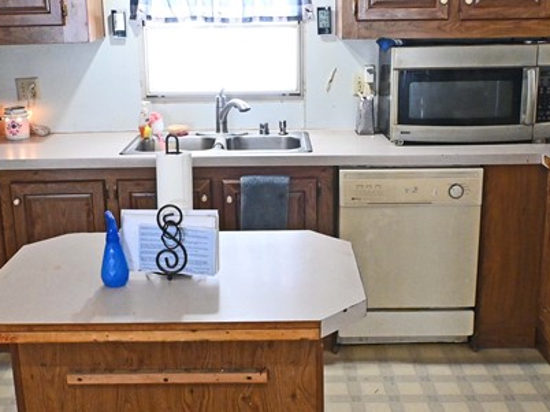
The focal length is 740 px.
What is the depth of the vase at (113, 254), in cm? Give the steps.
Edges: (110, 211), (110, 288)
Real span ≈ 19.3 cm
Apparent span = 288 - 211 = 77 px
Depth = focal length × real span / apparent span = 740 × 19.3 / 77 = 185.5 cm
